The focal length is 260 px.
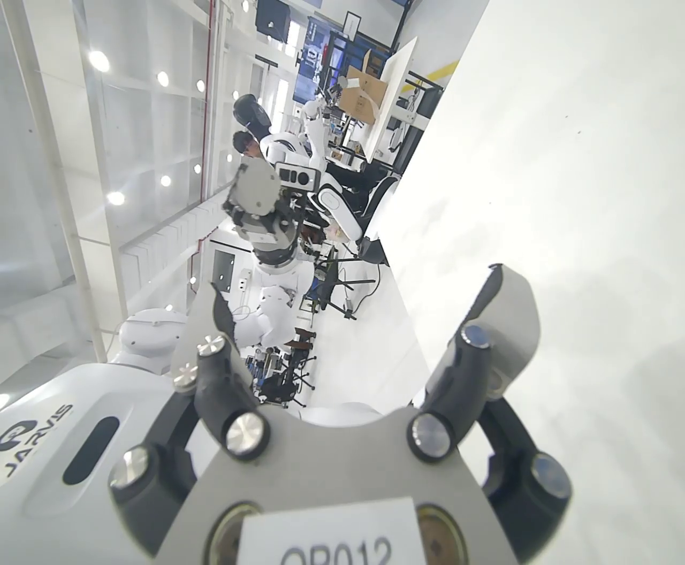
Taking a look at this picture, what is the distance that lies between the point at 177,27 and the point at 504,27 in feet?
18.35

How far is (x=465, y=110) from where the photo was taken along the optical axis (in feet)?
1.29

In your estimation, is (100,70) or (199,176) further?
(199,176)

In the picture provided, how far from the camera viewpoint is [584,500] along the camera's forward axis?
0.456 ft

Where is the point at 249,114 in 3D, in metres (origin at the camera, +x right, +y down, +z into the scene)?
(-0.654, -1.037, 1.597)

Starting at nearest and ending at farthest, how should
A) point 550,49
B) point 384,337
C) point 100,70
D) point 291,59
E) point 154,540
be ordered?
point 154,540, point 550,49, point 384,337, point 100,70, point 291,59

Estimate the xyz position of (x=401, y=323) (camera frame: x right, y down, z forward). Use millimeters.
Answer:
(415, 408, 1839)

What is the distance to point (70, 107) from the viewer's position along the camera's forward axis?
252.3 centimetres

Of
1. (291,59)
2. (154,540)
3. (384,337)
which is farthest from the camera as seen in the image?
(291,59)

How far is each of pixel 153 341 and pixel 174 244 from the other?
491.5 centimetres

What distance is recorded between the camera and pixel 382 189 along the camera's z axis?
1923 millimetres

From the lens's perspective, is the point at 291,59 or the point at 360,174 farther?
the point at 291,59

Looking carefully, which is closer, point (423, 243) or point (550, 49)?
point (550, 49)

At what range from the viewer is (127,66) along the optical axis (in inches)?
123.94

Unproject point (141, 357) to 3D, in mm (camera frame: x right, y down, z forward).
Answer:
(-399, 170, 457)

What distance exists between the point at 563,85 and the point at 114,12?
196.39 inches

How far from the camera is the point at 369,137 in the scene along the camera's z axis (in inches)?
64.09

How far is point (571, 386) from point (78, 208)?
15.322 feet

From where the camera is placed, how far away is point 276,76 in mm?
4689

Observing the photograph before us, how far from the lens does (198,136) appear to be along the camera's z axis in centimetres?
472.1

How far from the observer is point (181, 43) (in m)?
3.84

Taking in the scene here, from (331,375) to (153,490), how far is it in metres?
3.42

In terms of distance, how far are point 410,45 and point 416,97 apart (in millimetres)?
1527
